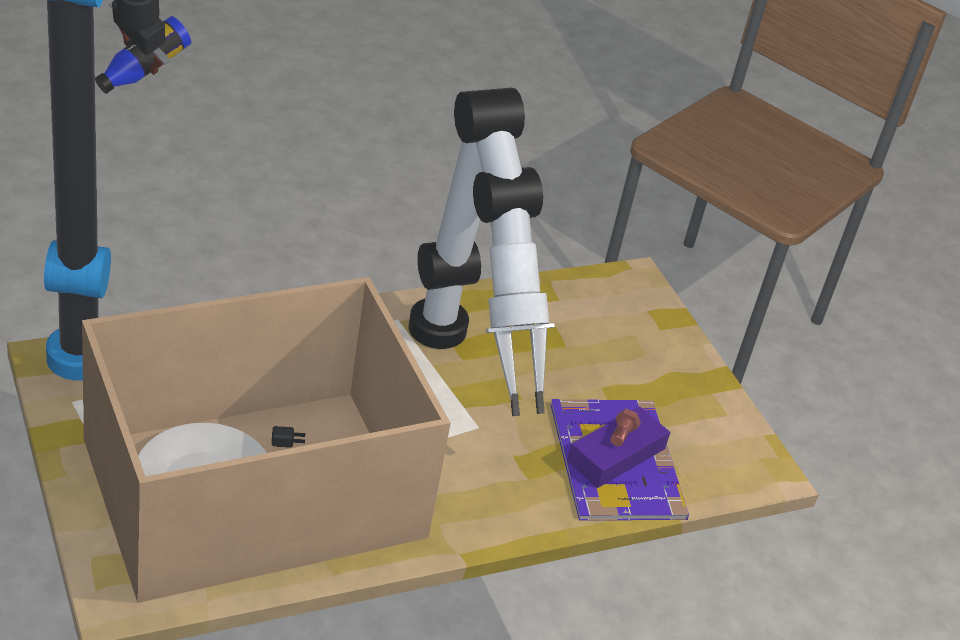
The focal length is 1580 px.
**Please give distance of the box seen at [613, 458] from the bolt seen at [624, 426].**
0.05 m

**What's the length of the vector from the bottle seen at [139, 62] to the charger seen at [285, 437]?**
0.66 m

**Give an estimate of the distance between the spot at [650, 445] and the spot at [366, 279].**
0.48 m

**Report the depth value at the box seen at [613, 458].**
2.26 m

